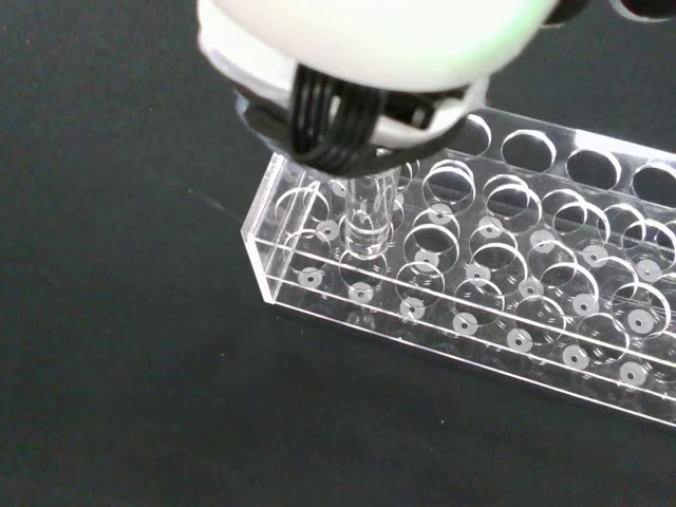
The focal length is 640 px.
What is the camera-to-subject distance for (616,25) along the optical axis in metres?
0.346

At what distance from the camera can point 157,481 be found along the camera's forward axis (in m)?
0.262

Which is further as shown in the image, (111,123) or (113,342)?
(111,123)

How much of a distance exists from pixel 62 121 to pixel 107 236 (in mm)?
70

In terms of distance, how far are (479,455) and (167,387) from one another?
13.3 cm

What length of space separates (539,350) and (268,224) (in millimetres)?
129

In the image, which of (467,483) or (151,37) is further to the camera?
(151,37)

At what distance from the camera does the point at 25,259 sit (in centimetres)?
30.1

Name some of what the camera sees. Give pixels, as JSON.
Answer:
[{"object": "test tube", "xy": [367, 218]}, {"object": "clear rack", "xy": [495, 301]}]

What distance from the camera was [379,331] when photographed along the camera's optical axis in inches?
11.14

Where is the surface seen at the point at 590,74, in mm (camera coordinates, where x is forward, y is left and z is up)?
(334, -128, 93)

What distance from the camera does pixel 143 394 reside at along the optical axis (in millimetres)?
276

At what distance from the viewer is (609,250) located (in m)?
0.291

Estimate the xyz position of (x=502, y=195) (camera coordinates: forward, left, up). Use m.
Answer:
(0.304, -0.076, 0.028)

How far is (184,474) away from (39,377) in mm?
77

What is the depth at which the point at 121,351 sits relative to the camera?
283 mm

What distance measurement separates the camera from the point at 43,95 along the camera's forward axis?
335 mm

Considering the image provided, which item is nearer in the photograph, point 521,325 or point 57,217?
point 521,325
